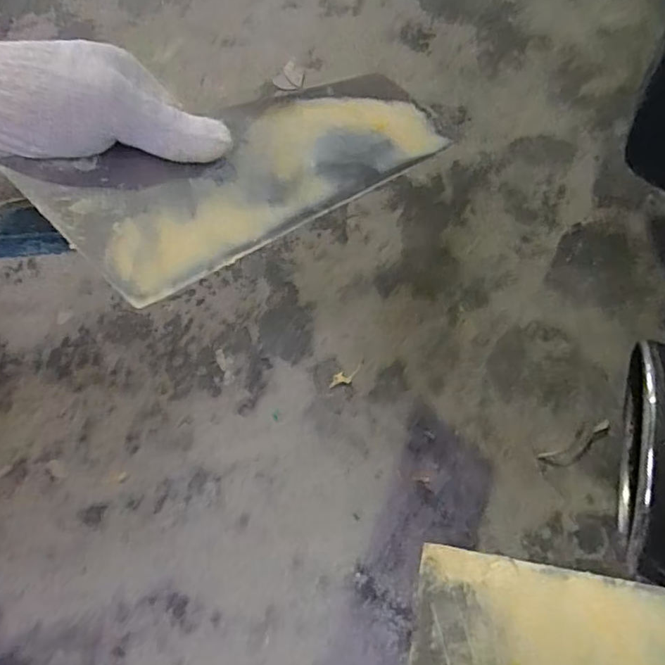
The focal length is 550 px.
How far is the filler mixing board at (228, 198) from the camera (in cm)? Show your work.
Edges: (64, 238), (448, 140)
Physical size ≈ 24.4 cm
Size in pixels = √((448 - 64)² + (238 - 140)²) = 396 px
Depth = focal length × physical size / size in pixels = 550 × 24.4 / 396 = 33.9 cm
